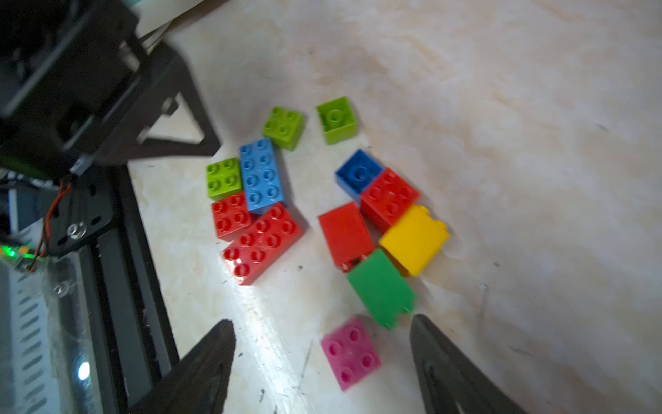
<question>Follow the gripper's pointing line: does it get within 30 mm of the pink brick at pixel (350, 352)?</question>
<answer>no</answer>
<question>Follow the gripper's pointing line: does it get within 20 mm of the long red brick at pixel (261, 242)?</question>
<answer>no</answer>
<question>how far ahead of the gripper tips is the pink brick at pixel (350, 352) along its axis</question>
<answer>About 36 mm, forward only.</answer>
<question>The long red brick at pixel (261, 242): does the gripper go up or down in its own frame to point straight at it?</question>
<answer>You'd move down.</answer>
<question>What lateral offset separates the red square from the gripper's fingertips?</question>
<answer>Estimate: 82 mm to the left.</answer>
